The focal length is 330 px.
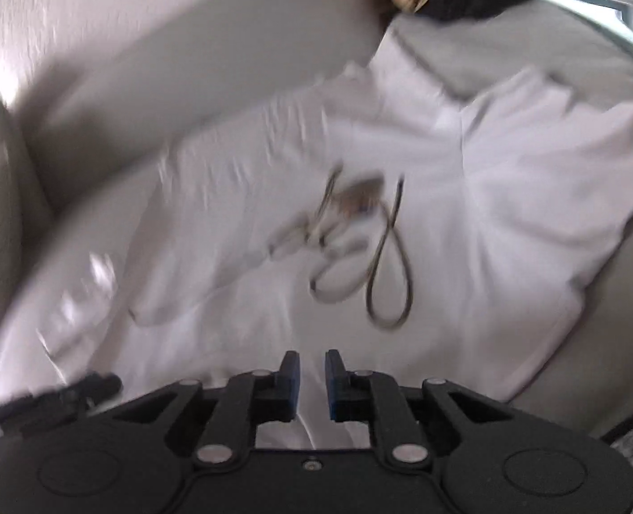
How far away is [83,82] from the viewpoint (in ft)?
1.766

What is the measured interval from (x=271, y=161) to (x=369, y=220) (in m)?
0.171

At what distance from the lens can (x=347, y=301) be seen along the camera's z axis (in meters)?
0.201

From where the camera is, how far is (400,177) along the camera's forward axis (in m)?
0.258

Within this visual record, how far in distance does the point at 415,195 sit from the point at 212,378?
0.188 m

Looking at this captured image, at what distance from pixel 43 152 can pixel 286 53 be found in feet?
2.190

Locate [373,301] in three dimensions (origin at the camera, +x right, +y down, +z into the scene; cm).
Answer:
(3.4, 2.6, 19.4)

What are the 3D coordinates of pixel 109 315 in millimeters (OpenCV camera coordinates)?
(-208, 56, 288)

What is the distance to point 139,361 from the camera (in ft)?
0.744

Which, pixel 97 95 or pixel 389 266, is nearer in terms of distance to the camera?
pixel 389 266

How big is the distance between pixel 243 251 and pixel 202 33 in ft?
1.557

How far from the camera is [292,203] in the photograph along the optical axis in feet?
0.969

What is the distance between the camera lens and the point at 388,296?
19.3cm

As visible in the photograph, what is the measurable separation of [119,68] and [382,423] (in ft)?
2.457

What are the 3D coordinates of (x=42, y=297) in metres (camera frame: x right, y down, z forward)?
(-0.464, 0.059, 0.427)

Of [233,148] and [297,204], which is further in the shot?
[233,148]

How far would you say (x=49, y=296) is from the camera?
41.7 centimetres

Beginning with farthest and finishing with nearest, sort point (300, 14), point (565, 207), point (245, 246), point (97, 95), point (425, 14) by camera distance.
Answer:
1. point (97, 95)
2. point (300, 14)
3. point (425, 14)
4. point (245, 246)
5. point (565, 207)

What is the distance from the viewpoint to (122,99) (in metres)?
0.556

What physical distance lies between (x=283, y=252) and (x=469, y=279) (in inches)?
5.35

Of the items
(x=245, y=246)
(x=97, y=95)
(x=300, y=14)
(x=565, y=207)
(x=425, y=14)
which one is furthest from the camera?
(x=97, y=95)

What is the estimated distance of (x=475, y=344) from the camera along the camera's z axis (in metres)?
0.153

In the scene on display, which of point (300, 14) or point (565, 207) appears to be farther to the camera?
point (300, 14)
